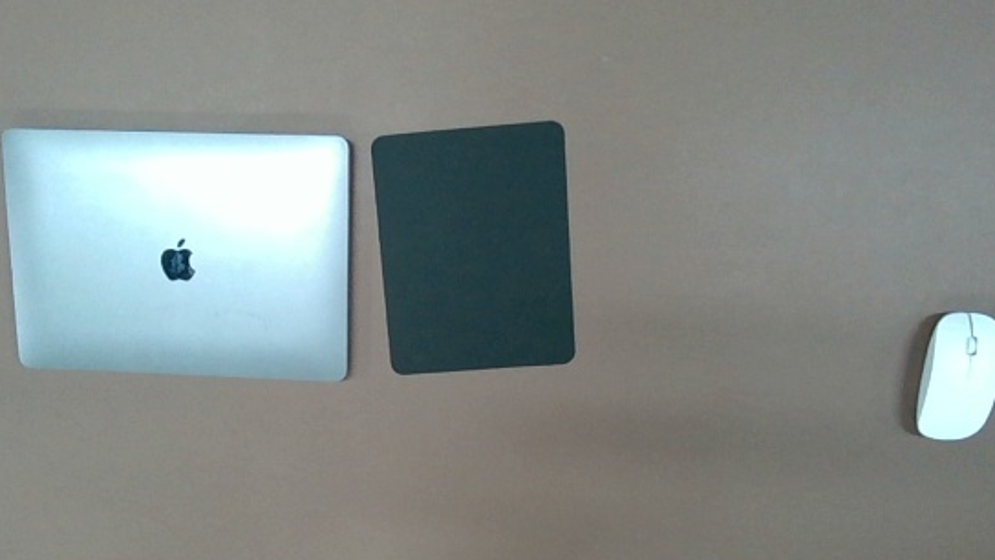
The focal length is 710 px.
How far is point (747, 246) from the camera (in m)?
0.608
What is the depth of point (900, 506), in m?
0.644
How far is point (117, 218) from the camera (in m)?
0.621
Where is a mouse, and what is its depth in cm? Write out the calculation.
Pixel: (961, 374)
Edge pixels: (950, 440), (971, 314)
Apparent size = sqrt((971 - 950)^2 + (440 - 314)^2) = 128 px
Actual size ≈ 11.2 cm
Depth = focal length * actual size / apparent size = 710 * 11.2 / 128 = 62.1 cm
